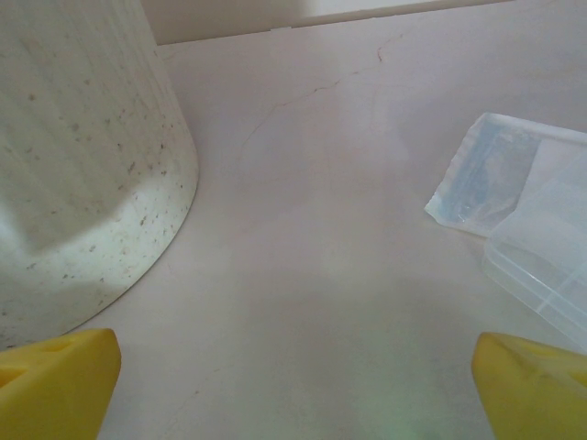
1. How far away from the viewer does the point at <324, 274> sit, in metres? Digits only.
0.184
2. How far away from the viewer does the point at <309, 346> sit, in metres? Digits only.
0.162
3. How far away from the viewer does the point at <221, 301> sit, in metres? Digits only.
0.184
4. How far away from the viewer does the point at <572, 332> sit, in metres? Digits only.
0.148
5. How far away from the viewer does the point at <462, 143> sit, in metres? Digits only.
0.217
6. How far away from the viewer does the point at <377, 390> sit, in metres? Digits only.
0.146
